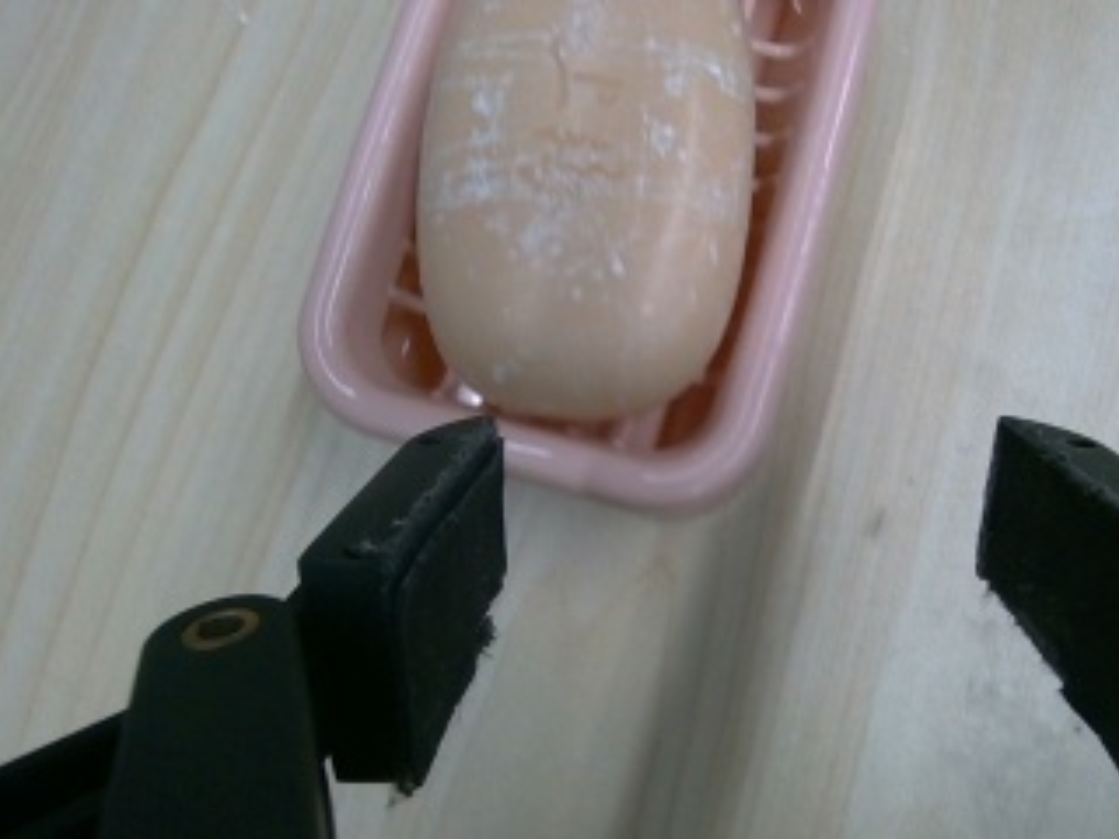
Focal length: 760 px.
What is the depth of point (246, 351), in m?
0.166
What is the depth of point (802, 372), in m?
0.159
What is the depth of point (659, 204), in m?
0.123
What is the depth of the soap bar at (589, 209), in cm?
12.9
